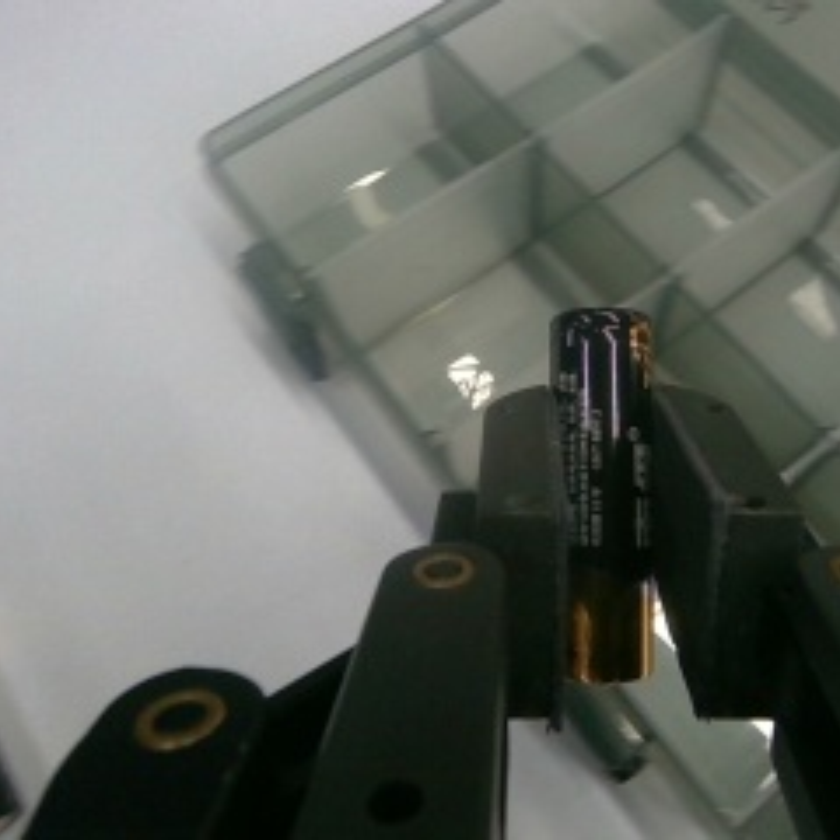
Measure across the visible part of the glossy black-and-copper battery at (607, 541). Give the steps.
True size ≈ 4.4 cm
Edge pixels: (598, 308), (613, 679)
Apparent size = √((613 - 598)² + (679 - 308)²) = 371 px
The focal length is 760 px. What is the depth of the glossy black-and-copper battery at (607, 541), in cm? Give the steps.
Depth = focal length × true size / apparent size = 760 × 4.4 / 371 = 9.0 cm
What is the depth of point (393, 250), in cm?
17.6
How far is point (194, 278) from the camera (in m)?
0.215
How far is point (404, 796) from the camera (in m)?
0.045
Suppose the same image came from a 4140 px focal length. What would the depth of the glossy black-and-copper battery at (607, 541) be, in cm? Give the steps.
Depth = focal length × true size / apparent size = 4140 × 4.4 / 371 = 49.1 cm
